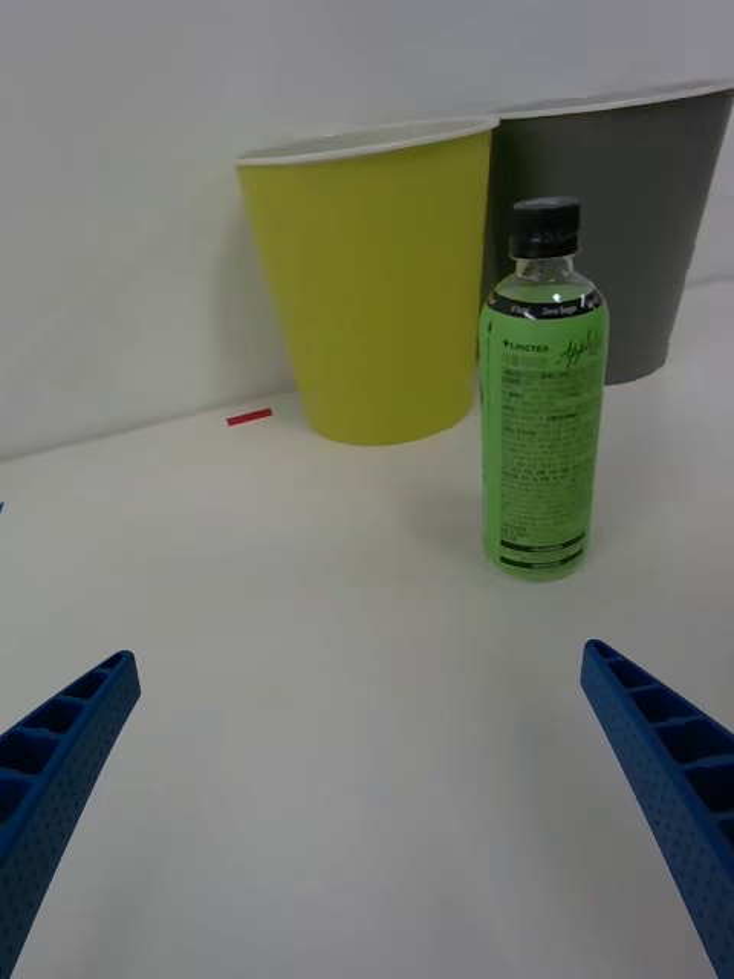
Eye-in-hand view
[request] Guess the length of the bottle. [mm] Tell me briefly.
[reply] close to 204 millimetres
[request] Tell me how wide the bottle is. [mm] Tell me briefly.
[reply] Around 59 millimetres across.
